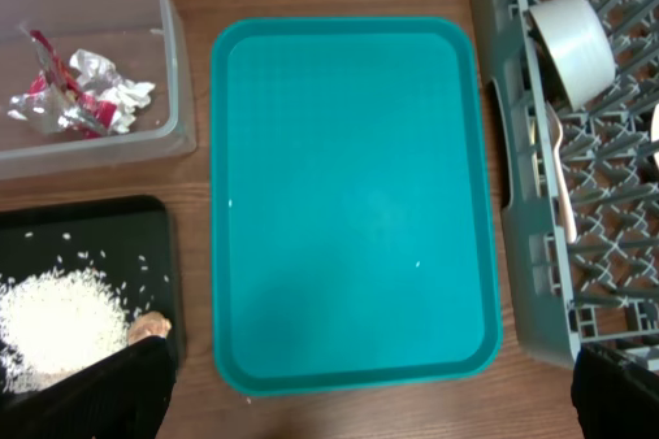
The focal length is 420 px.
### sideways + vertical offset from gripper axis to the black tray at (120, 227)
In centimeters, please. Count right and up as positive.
-27.0, -14.1

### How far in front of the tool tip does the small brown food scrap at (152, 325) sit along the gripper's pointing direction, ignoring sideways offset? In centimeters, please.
25.4

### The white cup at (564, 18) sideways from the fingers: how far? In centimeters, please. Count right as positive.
+17.7

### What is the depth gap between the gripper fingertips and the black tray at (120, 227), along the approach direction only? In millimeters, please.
320

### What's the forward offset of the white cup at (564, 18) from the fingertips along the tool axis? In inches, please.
14.1

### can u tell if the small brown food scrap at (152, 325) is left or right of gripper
left

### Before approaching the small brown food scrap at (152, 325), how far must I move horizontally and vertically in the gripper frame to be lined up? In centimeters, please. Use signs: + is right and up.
-22.1, -21.6

